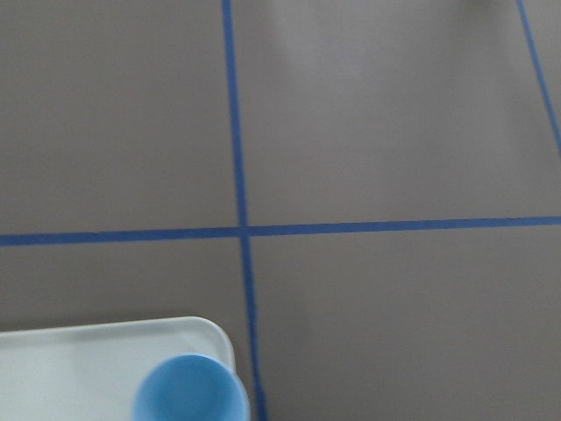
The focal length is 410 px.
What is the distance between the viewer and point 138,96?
15.95 inches

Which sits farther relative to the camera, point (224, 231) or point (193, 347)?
point (224, 231)

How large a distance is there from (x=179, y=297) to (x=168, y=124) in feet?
0.557

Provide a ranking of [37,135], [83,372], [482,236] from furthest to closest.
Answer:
1. [482,236]
2. [37,135]
3. [83,372]

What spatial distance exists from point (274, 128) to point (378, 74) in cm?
14.5

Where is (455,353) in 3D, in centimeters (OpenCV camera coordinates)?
(17.3, 14.0, 40.5)

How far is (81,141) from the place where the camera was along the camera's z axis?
0.383 metres

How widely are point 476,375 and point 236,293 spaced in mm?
252

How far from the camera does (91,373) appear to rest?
337mm

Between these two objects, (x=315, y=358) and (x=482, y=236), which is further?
(x=482, y=236)

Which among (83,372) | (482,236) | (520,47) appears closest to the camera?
(83,372)

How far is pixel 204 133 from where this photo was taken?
1.343 ft

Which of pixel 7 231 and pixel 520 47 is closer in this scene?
pixel 7 231

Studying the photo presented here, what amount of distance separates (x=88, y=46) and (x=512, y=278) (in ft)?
1.646

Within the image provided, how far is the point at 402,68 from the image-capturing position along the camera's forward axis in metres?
0.478

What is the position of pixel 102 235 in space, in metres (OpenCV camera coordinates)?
(-0.160, 0.020, 0.367)

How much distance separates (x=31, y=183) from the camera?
0.365 m

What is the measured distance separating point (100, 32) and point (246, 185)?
0.217 metres

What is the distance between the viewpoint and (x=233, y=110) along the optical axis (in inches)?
16.62

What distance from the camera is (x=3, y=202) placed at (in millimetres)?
357

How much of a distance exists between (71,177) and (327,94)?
0.273m

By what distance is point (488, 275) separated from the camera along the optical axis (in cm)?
43.4

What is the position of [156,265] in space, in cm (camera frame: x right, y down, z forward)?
(-11.3, 4.7, 36.9)
